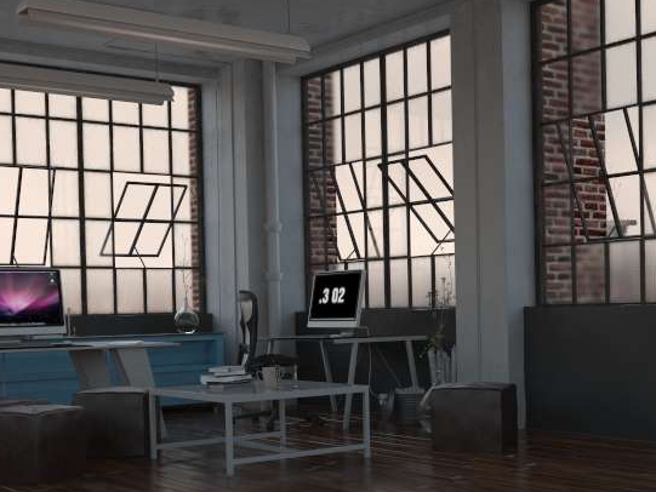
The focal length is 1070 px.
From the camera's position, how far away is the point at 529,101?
8.03m

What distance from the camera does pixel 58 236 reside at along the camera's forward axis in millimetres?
9945

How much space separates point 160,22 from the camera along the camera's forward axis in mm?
6523

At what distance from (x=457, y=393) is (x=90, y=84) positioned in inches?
143

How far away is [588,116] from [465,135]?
1091 mm

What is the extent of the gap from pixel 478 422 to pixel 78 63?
5298mm

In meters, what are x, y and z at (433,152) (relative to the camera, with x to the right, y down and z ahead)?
(3.98, -3.52, 40.69)

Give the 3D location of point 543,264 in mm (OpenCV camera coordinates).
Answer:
(1602, 139, 7924)

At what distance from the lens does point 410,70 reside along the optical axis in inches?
364

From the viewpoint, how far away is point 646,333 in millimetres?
6957

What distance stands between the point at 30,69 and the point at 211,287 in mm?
3346

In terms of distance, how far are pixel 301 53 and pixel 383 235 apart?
2.70 meters

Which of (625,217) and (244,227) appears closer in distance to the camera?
(625,217)

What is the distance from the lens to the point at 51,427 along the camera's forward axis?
593cm

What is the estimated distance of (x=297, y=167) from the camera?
412 inches

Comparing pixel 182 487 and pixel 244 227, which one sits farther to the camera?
pixel 244 227

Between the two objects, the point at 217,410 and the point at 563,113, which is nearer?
the point at 563,113

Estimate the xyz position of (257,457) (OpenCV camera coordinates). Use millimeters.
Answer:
(-399, 1201, 6053)

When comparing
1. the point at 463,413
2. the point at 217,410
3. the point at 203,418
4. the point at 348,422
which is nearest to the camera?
the point at 463,413

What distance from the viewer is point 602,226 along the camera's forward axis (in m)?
7.65

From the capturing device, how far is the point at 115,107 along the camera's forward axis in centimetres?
1036

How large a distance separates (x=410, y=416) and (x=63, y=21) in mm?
3928

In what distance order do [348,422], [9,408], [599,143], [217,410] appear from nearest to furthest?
[9,408]
[599,143]
[348,422]
[217,410]
